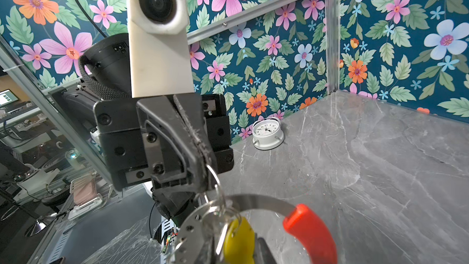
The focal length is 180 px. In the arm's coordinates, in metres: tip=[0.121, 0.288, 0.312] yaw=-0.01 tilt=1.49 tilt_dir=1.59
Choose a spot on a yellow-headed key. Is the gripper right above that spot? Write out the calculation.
Yellow-headed key: at (239, 252)
Spot straight below the gripper: (231, 246)
Offset right in the image ≈ 0.005 m
Offset up in the image ≈ -0.006 m
Image right, in the arm's axes = (cos(yaw), sin(yaw)) = (cos(-0.01), sin(-0.01)) = (1.000, -0.010)
Image up, in the arm's axes = (-sin(yaw), cos(yaw)) = (0.010, 1.000)
Move = offset right × image right + offset up × image up = 0.005 × (1.000, -0.010) + (-0.006) × (0.010, 1.000) = (0.005, -0.006) m
Goal = tip + move = (0.121, 0.288) + (0.005, -0.006) = (0.126, 0.282) m
Distance to move = √(0.005² + (-0.006)²) = 0.008 m
Lined up (within 0.02 m)? 0.008 < 0.02, so yes
